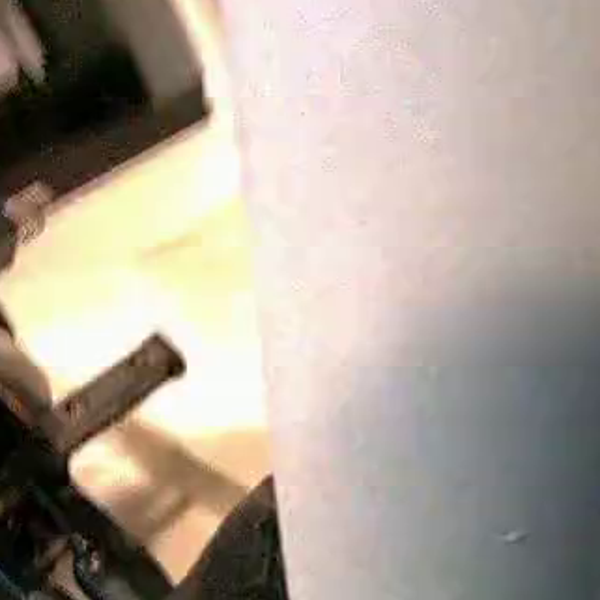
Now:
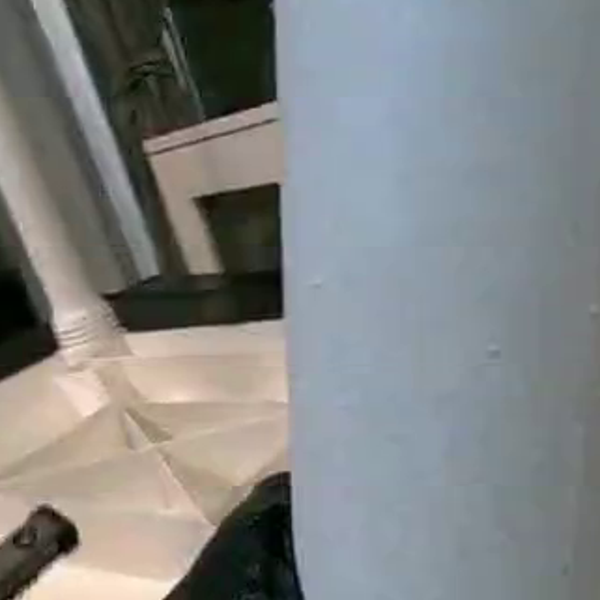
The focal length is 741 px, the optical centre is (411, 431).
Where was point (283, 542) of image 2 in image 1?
on the gripper
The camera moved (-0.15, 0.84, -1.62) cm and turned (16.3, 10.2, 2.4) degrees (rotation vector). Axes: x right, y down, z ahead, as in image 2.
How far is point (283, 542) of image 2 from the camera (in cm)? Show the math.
Match in image 1: it moves with the camera, so can't triangulate
Depth by eye ≈ 7.6 cm
